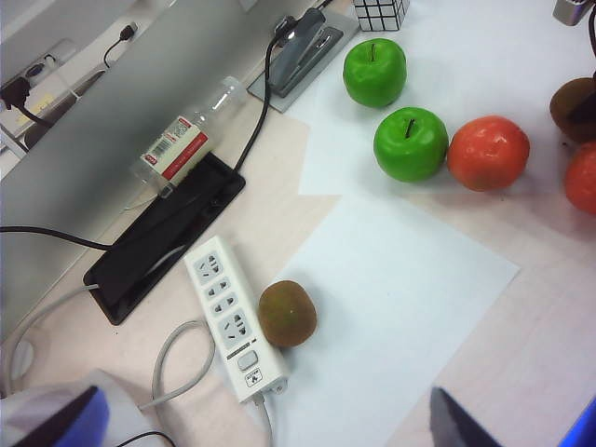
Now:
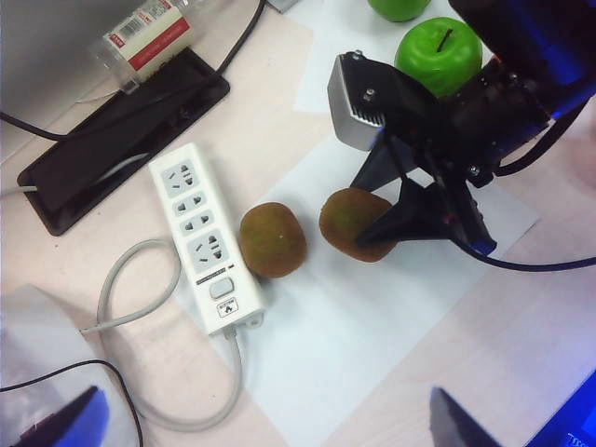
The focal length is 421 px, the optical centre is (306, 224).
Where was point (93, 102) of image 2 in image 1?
[138, 207]
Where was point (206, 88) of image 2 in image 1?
[226, 184]
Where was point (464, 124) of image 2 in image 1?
moved
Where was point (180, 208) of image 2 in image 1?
[210, 293]
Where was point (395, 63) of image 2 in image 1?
[374, 151]
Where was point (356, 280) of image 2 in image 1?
[363, 342]
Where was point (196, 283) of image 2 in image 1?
[226, 358]
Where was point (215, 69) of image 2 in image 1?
[232, 168]
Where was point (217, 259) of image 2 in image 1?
[242, 335]
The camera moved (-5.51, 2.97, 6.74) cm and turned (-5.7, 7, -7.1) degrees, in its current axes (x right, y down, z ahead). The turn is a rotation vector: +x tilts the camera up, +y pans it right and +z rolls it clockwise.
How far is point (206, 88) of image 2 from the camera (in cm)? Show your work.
Same point in image 1: (226, 184)
Lens distortion: small
Without the rotation = (226, 184) rotated by (5.7, -7, 7.1) degrees = (178, 126)
Shift in y = 126 − 88 = 38 px
Pixels from centre = 126 − 224 = -98 px
Depth = (focal length × move down − pixels from centre × move ahead) / shift = (421 × 2.97 − (-98) × 6.74) / 38 = (1250.37 − (-660.52)) / 38 = 1910.89 / 38 = 50.3 cm
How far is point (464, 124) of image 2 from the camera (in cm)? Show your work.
Same point in image 1: it moved, so can't triangulate
Depth ≈ 27.0 cm
